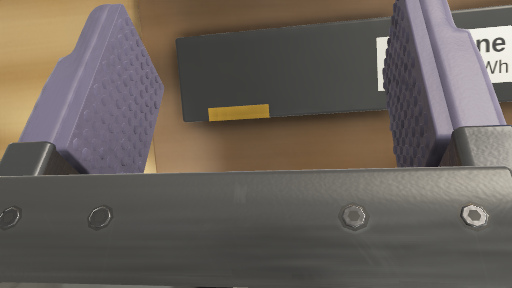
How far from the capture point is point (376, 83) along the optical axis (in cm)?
21.4

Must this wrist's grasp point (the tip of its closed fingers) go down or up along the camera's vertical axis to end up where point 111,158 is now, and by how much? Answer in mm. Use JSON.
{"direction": "down", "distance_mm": 37}

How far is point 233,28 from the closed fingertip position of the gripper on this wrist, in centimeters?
12.1

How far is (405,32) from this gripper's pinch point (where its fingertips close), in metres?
0.046

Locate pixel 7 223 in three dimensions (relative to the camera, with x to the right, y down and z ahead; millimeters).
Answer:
(-45, 14, 71)

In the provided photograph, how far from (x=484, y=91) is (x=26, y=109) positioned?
286mm

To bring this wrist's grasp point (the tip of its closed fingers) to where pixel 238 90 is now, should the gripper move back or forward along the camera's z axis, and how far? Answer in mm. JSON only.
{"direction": "forward", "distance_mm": 99}

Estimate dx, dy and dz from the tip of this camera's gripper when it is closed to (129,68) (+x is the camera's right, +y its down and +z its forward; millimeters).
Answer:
(-40, 10, -8)

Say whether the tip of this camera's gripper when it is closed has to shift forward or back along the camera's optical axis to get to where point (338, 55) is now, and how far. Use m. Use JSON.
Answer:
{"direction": "forward", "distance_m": 0.088}

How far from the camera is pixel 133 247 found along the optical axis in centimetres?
6.5

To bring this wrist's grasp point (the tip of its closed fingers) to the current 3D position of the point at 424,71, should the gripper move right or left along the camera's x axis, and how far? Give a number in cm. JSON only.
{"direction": "right", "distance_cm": 3.5}

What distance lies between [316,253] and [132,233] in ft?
0.101

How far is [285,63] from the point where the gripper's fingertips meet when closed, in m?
0.094

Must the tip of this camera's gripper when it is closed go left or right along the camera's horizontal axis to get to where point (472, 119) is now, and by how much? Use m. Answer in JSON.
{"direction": "right", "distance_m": 0.040}

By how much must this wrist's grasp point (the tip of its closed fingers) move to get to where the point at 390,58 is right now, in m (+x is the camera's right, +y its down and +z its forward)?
(0.038, 0.007, -0.008)

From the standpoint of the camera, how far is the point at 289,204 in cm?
6.6

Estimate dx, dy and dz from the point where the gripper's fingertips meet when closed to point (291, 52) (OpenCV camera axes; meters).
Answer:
(0.017, -0.017, 0.091)

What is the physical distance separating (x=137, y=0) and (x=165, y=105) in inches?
2.75

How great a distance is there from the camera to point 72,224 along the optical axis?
0.070 metres

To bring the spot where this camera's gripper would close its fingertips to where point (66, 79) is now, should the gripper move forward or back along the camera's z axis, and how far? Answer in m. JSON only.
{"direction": "back", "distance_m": 0.027}
